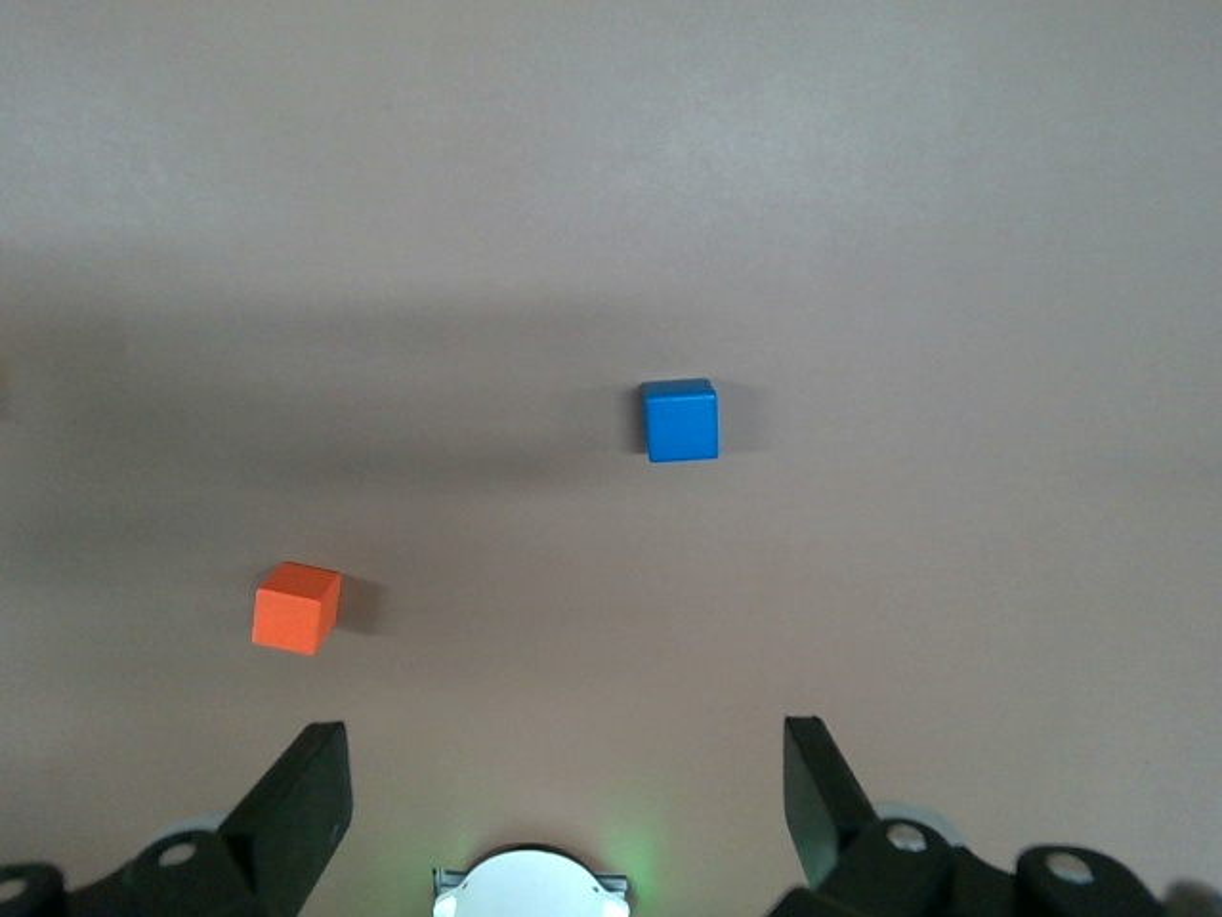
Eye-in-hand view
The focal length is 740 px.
The orange cube seen at (298, 597) would linger in the frame longest under a pan in which direction, left or right? Answer: Left
With left and right reversed by mistake, which of the orange cube seen at (298, 597) or the blue block seen at (680, 405) would be picked as 'the one on the left'? Answer: The blue block
